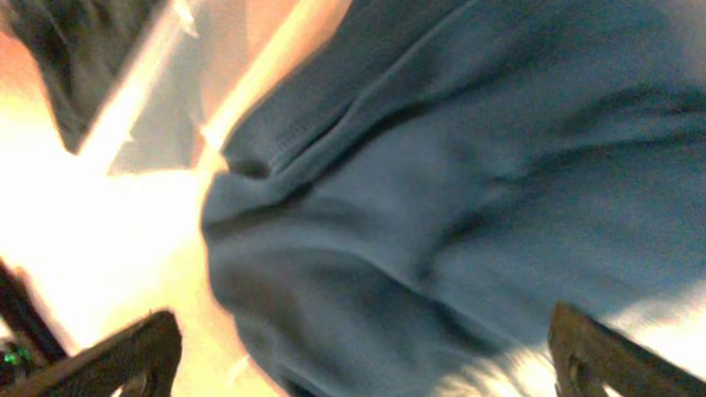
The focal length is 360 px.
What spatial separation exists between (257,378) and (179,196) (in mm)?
163

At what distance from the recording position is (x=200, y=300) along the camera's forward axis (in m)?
0.302

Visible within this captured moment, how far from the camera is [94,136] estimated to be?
29.4 centimetres

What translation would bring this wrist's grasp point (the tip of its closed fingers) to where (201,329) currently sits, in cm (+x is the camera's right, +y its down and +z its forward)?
(-12.7, 7.8, 21.0)

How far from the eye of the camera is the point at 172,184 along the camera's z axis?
302 millimetres

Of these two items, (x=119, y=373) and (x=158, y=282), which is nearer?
(x=119, y=373)

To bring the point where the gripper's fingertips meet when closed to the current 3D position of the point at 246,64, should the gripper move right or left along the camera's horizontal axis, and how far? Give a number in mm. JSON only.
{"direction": "left", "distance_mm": 78}

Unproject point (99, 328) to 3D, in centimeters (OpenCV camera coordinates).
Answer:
(-24.7, 12.9, 35.0)

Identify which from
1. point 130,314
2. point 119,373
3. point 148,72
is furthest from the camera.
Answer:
point 130,314

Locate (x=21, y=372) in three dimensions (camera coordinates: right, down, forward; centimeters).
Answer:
(-31.0, 16.5, 33.6)

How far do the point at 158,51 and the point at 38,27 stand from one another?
3.34 inches

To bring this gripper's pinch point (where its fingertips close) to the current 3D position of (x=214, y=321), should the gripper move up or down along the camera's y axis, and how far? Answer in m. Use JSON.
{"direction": "down", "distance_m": 0.069}

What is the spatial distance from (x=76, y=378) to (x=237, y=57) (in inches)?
9.98

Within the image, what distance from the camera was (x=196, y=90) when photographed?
286 millimetres

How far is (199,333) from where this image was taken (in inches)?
12.05

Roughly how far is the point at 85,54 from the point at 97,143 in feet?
0.235

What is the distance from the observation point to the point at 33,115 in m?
0.352

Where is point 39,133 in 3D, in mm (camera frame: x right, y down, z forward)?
(-309, -63, 352)

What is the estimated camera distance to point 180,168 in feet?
0.979

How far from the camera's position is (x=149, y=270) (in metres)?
0.319

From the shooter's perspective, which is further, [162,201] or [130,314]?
[130,314]

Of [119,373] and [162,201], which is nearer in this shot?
[119,373]

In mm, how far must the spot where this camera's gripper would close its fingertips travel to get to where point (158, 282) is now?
283

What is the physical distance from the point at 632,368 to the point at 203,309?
0.301 m

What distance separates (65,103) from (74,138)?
2.9cm

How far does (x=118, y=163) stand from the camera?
320 millimetres

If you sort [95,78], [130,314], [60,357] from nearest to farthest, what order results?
[95,78] → [130,314] → [60,357]
